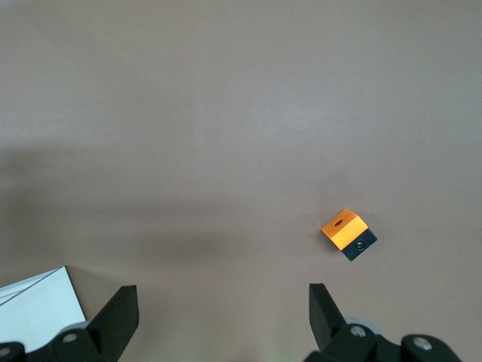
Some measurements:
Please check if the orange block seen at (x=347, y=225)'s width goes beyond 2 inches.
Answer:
Yes
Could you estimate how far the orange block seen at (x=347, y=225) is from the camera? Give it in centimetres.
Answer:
57
